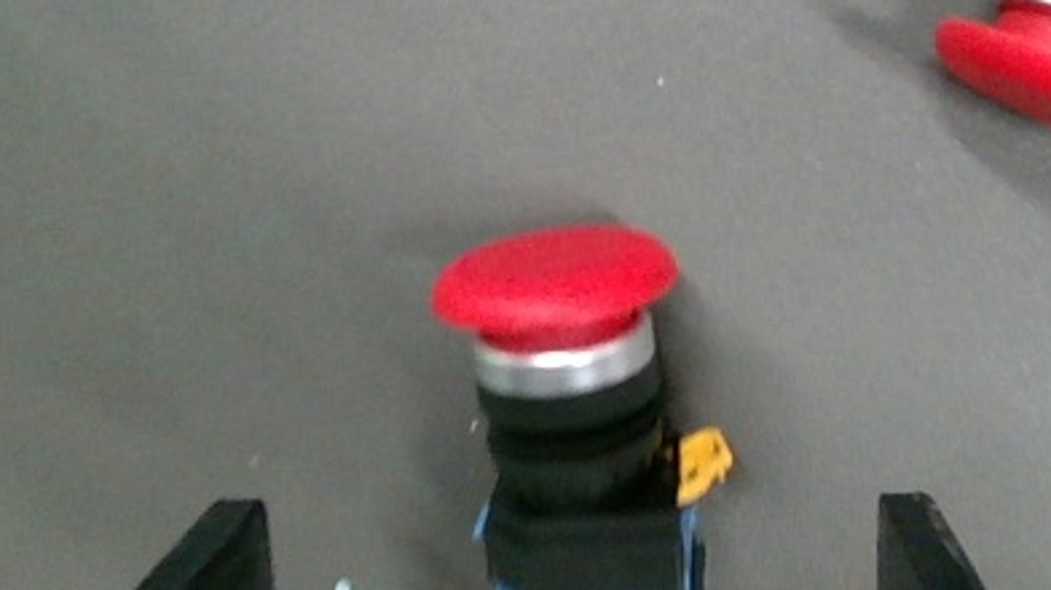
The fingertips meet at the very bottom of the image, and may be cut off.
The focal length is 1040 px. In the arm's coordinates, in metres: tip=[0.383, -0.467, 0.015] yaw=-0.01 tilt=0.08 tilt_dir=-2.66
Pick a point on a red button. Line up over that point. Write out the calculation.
Red button: at (569, 457)
Where the gripper would land: (578, 565)
Gap right in the picture ~ 0.000 m
Gap up in the picture ~ 0.019 m
Picture right, in the arm's axes = (cos(yaw), sin(yaw)) = (cos(-0.01), sin(-0.01)) = (1.000, -0.010)
Picture up, in the arm's axes = (-sin(yaw), cos(yaw)) = (0.010, 1.000)
Move = gap right * picture right + gap up * picture up = 0.000 * (1.000, -0.010) + 0.019 * (0.010, 1.000) = (0.000, 0.019) m
New position = tip + move = (0.383, -0.467) + (0.000, 0.019) = (0.383, -0.448) m
Length of the move = sqrt(0.000**2 + 0.019**2) = 0.019 m
Already lined up (within 0.02 m)? 0.019 < 0.02, so yes
